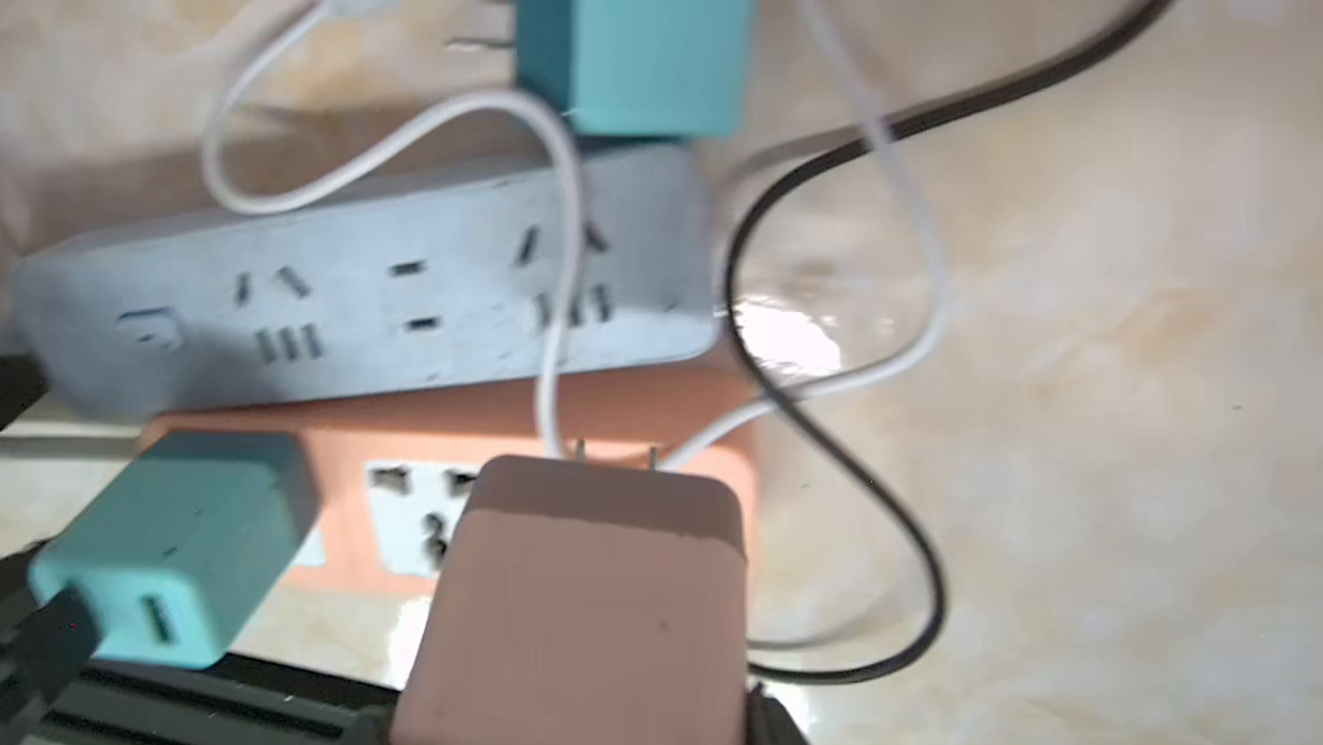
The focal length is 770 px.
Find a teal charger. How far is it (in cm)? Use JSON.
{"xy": [186, 537], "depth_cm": 16.1}
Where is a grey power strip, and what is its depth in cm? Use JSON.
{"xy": [386, 289], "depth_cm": 17.6}
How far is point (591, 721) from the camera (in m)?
0.09
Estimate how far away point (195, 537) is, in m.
0.16
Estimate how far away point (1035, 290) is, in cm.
17.5
